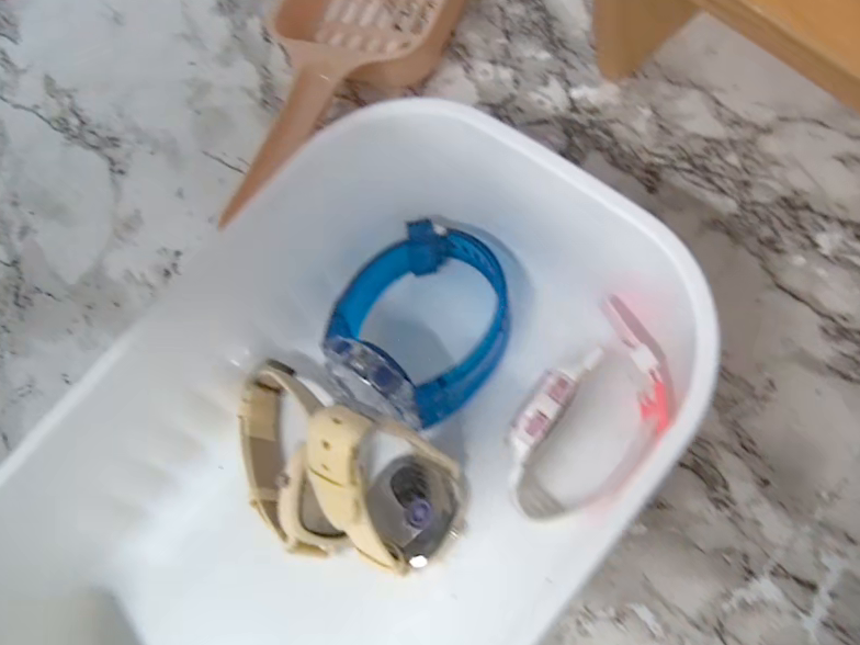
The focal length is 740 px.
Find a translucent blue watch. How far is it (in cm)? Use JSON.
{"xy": [372, 383], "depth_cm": 25.1}
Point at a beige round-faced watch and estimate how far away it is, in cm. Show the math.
Pixel: (402, 515)
Opposite edges: (308, 432), (449, 539)
Size in pixels = √((449 − 308)² + (539 − 432)²) = 177 px
True size ≈ 5.9 cm
Depth = focal length × true size ÷ size in pixels = 740 × 5.9 ÷ 177 = 24.7 cm
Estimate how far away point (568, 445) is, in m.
0.258
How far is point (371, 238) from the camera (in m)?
0.295
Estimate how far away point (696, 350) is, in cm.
20.1
